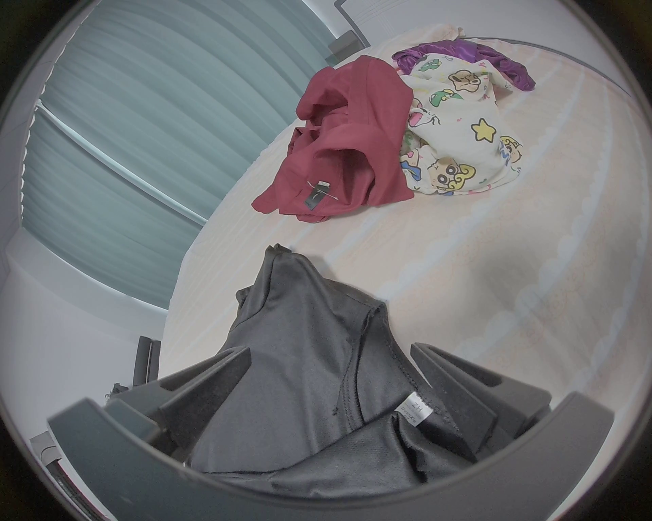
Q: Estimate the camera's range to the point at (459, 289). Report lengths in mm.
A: about 113 mm
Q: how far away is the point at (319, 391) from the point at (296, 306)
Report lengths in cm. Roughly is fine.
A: about 9 cm
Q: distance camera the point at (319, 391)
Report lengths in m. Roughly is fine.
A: about 0.14 m
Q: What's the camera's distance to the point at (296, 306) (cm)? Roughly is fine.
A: about 19 cm
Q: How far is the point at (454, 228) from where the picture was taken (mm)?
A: about 131 mm
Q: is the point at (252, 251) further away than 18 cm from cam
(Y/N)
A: Y
